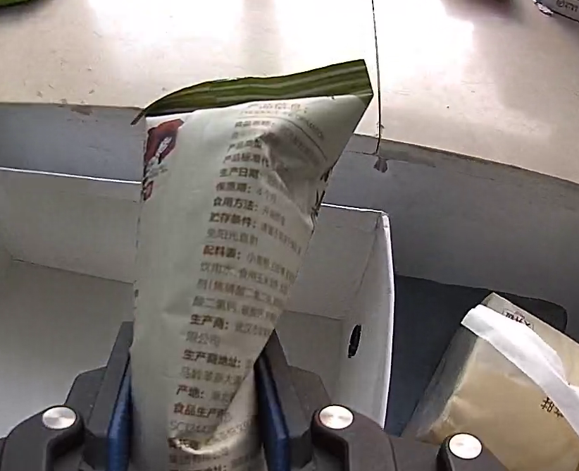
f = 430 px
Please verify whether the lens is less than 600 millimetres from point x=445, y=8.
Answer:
Yes
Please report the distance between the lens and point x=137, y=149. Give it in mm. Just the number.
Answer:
272
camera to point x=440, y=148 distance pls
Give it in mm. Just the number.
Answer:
238
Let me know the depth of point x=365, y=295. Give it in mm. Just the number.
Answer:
234
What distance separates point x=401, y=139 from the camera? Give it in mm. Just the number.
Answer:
240
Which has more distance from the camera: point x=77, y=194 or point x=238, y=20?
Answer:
point x=238, y=20
